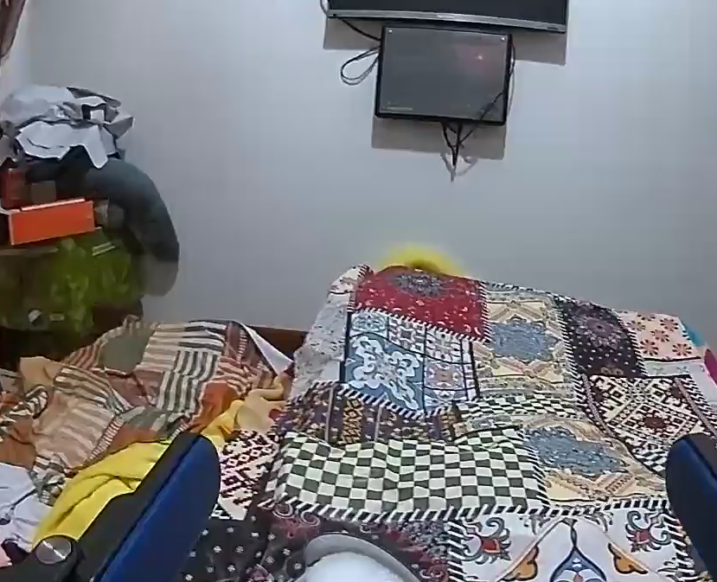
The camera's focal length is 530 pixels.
### Depth estimate for the spot at pixel (401, 558), please.
It's about 0.40 m away.

### Find the distance between the spot at pixel (286, 76) and the camera.
Approximately 1.63 m.

### From where this photo was taken, how far away is the spot at pixel (368, 259)?
It's about 1.75 m away.

### Please identify which of the spot at pixel (396, 210) and the spot at pixel (170, 394) is nearest the camera.
The nearer one is the spot at pixel (170, 394).

### Compared with the spot at pixel (593, 11), is the spot at pixel (316, 347) farther from the camera? Yes or no?
no

